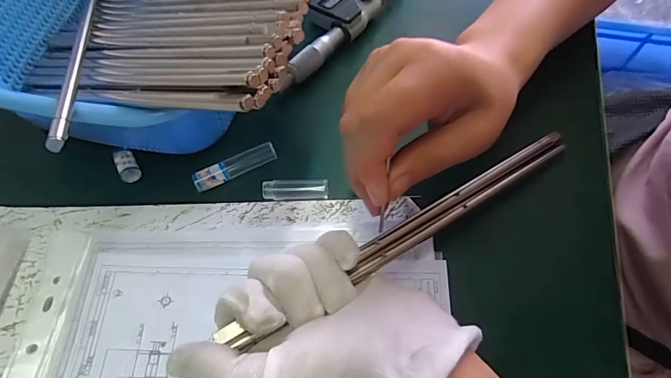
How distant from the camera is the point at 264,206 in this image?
27.9 centimetres

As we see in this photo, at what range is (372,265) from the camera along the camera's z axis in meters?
0.222

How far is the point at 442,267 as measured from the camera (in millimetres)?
247

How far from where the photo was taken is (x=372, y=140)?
0.182 meters

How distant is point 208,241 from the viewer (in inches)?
10.39

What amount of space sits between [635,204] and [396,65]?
0.254 m

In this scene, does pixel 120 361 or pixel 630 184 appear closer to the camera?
pixel 120 361

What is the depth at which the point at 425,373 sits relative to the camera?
16.0 centimetres

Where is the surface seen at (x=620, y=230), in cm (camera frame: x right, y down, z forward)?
(21.9, 3.2, 32.5)

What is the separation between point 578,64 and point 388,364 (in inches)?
11.88

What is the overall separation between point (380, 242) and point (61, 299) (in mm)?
189

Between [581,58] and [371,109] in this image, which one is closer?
[371,109]

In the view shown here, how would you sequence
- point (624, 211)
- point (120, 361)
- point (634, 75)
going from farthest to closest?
point (634, 75) → point (624, 211) → point (120, 361)

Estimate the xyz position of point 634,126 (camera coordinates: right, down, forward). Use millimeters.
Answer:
(261, -55, 369)

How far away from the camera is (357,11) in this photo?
324 mm

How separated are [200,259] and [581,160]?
0.318m

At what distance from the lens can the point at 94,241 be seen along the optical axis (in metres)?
0.263

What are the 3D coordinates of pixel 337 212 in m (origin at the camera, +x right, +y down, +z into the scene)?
(0.001, 0.015, 0.274)

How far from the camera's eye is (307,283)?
0.654 feet

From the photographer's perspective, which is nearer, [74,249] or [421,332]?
[421,332]

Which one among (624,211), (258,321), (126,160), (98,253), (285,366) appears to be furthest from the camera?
(624,211)

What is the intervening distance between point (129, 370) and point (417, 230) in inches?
6.95

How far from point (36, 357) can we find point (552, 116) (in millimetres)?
403
